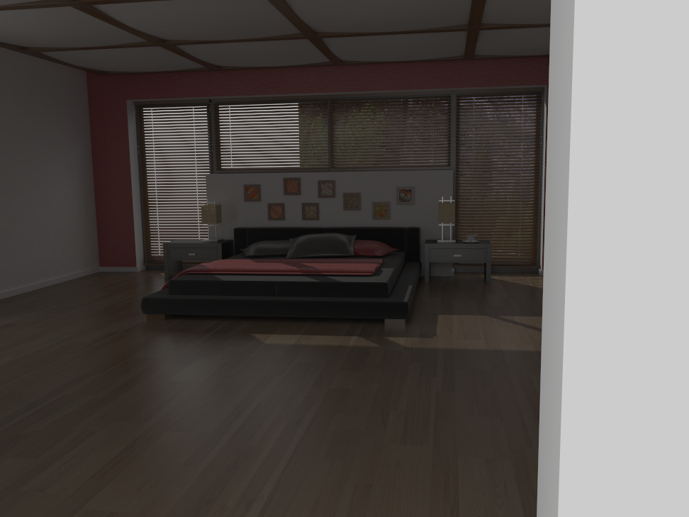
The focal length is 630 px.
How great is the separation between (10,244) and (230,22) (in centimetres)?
336

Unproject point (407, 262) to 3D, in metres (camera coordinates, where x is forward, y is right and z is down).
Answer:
(7.04, 0.70, 0.04)

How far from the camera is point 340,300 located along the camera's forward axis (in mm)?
4911

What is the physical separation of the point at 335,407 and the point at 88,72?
6221 millimetres

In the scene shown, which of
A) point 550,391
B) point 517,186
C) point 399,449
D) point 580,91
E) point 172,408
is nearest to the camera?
point 580,91

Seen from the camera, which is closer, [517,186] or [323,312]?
[323,312]

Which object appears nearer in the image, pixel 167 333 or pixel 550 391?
pixel 550 391

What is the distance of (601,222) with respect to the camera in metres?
0.84

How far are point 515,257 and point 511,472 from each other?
514 centimetres

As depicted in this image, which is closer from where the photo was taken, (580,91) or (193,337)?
(580,91)

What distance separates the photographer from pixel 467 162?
23.8 ft

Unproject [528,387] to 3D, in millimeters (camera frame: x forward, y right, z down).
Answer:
(3387, 995, 698)

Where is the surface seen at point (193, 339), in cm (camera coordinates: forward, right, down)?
(453, -108, 58)

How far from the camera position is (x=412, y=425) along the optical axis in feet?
9.52

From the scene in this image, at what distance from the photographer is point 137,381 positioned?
3.61 m

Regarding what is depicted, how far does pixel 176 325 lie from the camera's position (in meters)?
4.98

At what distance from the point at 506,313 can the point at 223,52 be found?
3585 mm

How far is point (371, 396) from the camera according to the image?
130 inches

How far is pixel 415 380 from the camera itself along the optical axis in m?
3.53

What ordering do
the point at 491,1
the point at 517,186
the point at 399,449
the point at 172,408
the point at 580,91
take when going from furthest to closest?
the point at 517,186 > the point at 491,1 > the point at 172,408 > the point at 399,449 > the point at 580,91

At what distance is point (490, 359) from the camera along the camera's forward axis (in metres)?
3.92

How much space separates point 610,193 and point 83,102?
782 centimetres

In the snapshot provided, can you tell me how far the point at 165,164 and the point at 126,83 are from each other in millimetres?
1053
